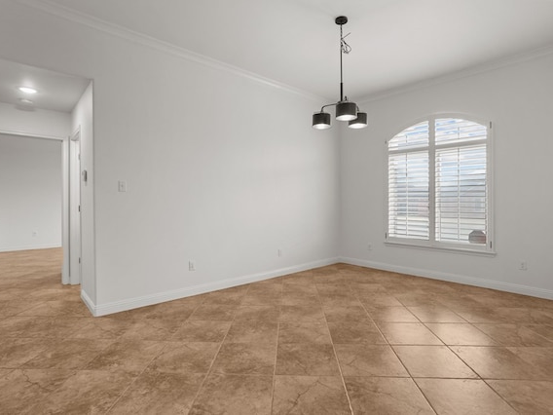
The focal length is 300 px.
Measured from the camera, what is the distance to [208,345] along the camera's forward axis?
2602 mm

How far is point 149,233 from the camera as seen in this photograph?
3639 millimetres

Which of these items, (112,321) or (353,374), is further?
(112,321)

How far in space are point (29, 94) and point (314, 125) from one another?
141 inches

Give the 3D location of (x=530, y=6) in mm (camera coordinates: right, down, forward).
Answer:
(2555, -2024, 2997)

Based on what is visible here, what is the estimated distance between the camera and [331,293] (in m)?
4.06

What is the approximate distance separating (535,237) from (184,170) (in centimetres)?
470

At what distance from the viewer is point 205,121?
13.7 feet

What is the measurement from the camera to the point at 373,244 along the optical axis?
5603 mm

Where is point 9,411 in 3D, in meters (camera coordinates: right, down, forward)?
(-1.57, 1.20, 1.80)

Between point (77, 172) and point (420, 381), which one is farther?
point (77, 172)

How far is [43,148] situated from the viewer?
27.3ft

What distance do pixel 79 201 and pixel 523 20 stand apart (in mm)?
5961

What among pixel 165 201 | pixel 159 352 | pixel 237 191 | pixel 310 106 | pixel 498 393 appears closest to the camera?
pixel 498 393

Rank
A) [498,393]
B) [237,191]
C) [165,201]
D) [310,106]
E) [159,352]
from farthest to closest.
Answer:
[310,106], [237,191], [165,201], [159,352], [498,393]

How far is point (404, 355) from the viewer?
240 cm

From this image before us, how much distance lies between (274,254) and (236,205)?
1.12 m

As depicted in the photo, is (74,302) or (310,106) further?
(310,106)

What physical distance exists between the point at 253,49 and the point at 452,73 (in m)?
3.07

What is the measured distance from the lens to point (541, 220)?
387 cm

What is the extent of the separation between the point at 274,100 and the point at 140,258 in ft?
10.5

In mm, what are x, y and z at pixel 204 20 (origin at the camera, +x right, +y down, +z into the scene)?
(-769, -2008, 3263)

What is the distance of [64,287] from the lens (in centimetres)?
446
